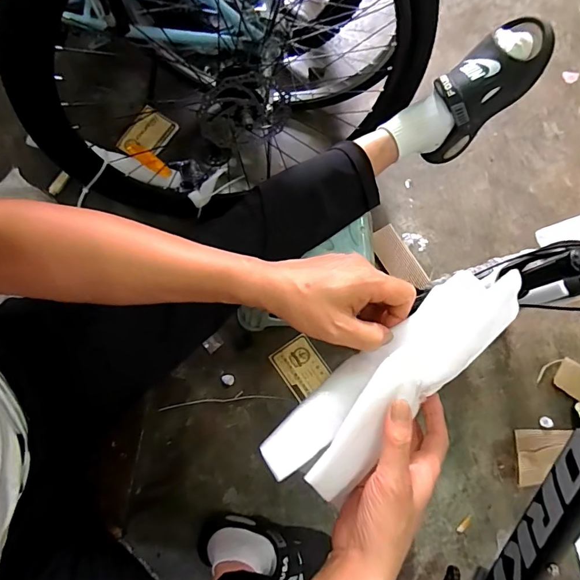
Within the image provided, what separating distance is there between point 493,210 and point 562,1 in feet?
2.40

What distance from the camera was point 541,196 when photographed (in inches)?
40.12

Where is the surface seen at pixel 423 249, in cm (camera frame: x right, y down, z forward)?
(30.8, -9.3, 97.1)

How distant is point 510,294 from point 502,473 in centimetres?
65.3

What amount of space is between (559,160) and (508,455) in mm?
728

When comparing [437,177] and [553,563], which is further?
[437,177]

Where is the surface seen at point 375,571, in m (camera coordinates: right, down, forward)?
(0.064, 0.212, 0.316)

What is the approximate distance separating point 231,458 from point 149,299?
57.1 centimetres

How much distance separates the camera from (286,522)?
82.1 centimetres

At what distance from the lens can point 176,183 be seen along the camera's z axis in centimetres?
87.4

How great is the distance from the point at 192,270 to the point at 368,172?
1.482ft

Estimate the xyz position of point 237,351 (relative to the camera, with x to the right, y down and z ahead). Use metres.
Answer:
(-0.112, 0.132, 0.901)

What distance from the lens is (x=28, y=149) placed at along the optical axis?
102.5 centimetres

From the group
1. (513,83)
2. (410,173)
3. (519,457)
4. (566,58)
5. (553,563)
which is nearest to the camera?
(553,563)

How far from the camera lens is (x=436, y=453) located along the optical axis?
1.248 ft

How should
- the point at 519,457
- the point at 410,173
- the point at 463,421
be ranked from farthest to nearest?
the point at 410,173 > the point at 463,421 > the point at 519,457

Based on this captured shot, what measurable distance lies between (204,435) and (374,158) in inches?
24.55

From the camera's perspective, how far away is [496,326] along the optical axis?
377 millimetres

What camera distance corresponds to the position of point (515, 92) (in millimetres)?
671

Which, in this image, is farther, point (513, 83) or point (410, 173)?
point (410, 173)

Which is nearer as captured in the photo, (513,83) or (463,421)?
(513,83)

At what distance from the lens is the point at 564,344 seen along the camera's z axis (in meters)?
0.93

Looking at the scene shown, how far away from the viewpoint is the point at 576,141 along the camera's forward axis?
3.504ft
